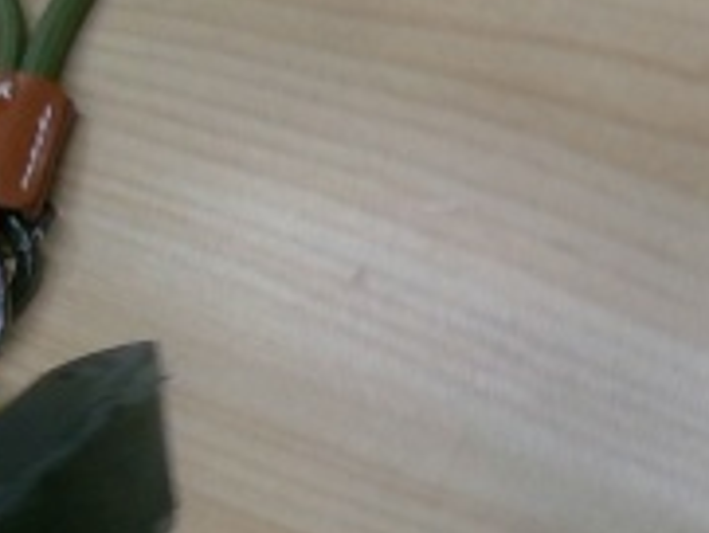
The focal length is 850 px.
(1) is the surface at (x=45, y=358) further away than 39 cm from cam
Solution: nope
